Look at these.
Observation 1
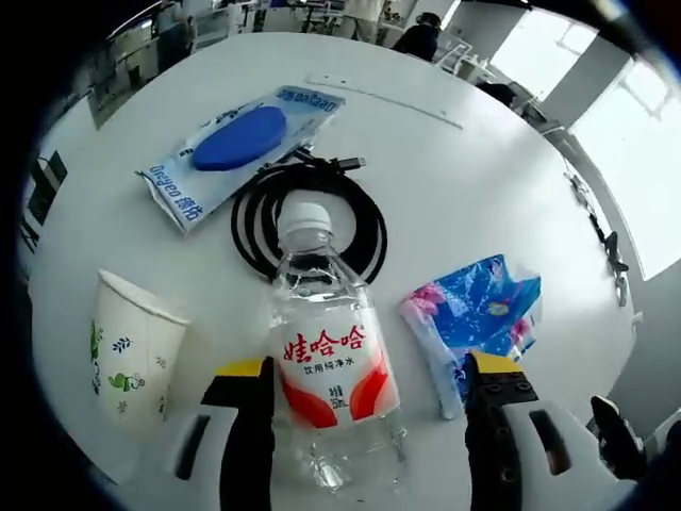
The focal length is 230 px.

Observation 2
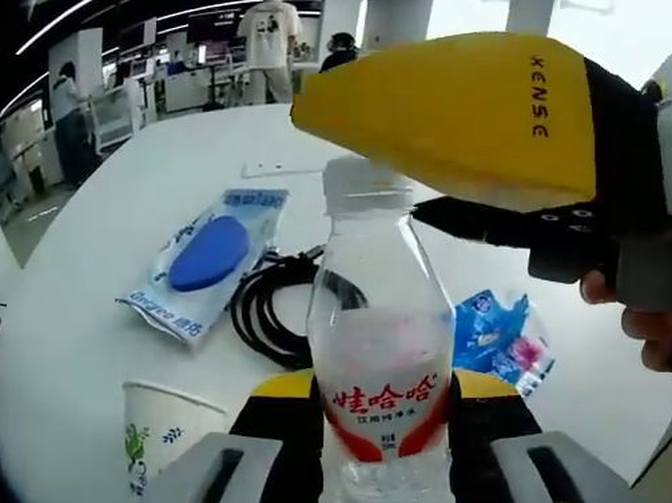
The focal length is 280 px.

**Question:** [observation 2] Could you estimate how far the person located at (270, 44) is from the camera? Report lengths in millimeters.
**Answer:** around 1982 mm

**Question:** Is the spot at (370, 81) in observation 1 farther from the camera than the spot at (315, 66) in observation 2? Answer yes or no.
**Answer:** no

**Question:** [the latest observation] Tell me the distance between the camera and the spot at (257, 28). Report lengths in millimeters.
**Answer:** around 1852 mm

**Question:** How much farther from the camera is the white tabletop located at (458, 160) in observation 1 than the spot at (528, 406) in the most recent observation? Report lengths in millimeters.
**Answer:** 111 mm

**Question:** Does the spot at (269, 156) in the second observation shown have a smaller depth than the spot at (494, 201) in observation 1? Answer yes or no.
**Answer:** no

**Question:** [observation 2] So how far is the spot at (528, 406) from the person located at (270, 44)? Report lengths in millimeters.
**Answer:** around 2784 mm

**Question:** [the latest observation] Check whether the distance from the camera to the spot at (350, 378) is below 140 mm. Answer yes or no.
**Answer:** yes

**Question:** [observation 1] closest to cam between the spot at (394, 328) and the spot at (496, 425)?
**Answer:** the spot at (496, 425)

